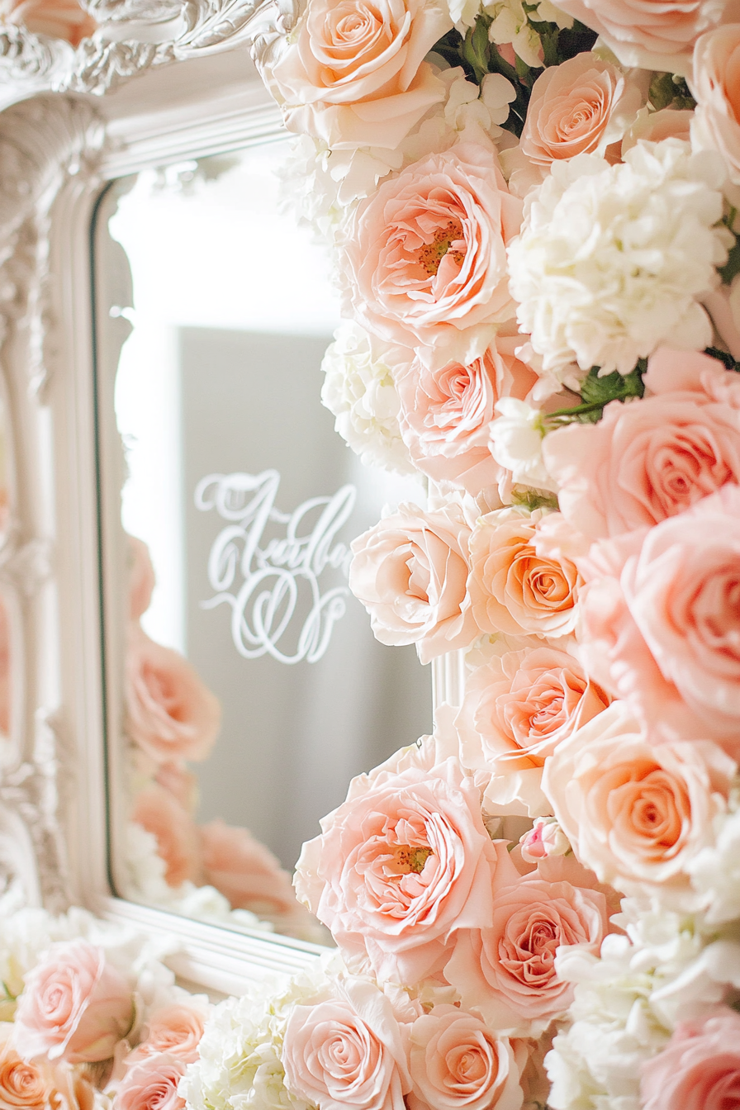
Q1. Which is nearer to the camera, would you say: the peach rose at (401, 870) or the white hydrangea bloom at (620, 257)?
(A) the white hydrangea bloom
(B) the peach rose
A1. A

Q2. Depth of the cream colored rose at (519, 578) from the viewer?
(A) 117.7 cm
(B) 227.4 cm
(C) 60.9 cm
A2. C

Q3. Which lies at the greater depth: the spot at pixel (519, 757) or the spot at pixel (268, 636)?
(A) the spot at pixel (519, 757)
(B) the spot at pixel (268, 636)
A3. B

Q4. From the camera, how far is the spot at pixel (230, 317)?
(A) 49.9 cm
(B) 82.9 cm
A4. B

Q5. From the white hydrangea bloom at (620, 257), how far is the peach rose at (401, 870)?
(A) 15.4 cm
(B) 32.9 cm
A5. B

Q6. Quick sanity check: the spot at pixel (219, 747) more than 130 cm out from the camera?
(A) No
(B) Yes
A6. A

